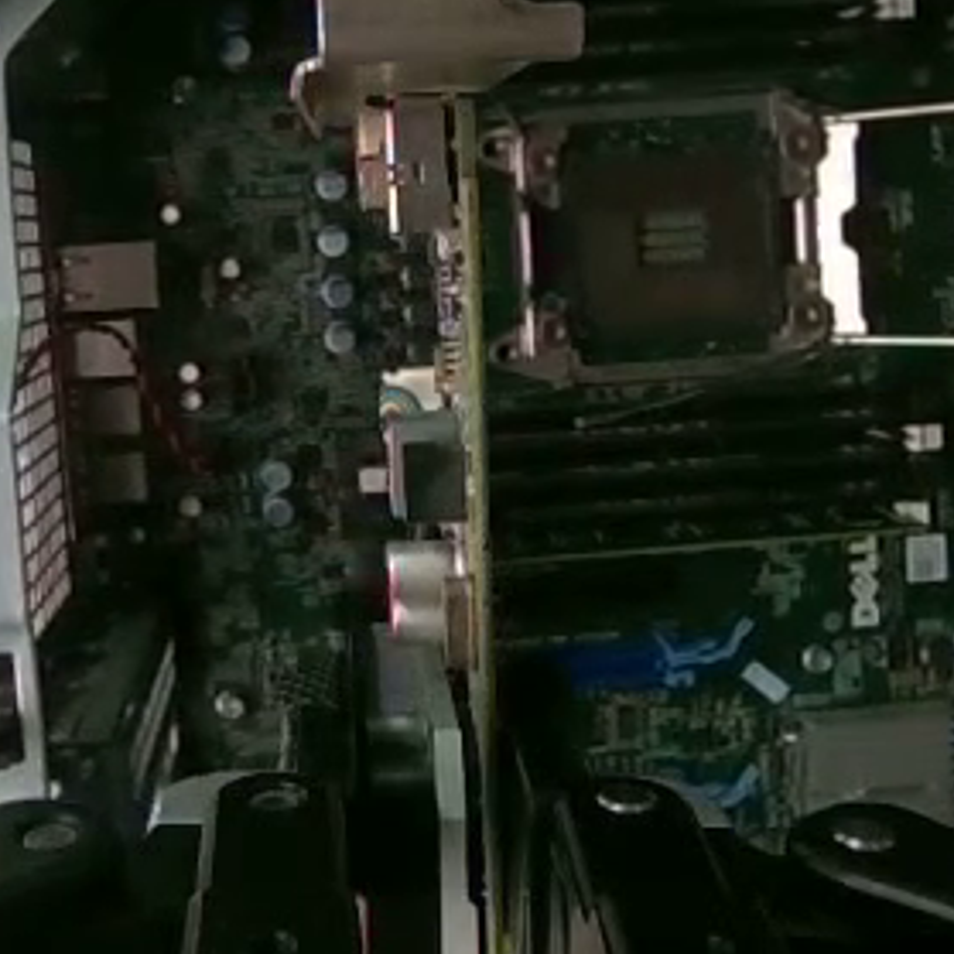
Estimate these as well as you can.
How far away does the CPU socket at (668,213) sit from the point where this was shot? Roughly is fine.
Roughly 37 centimeters from the viewpoint.

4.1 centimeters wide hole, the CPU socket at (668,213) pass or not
No.

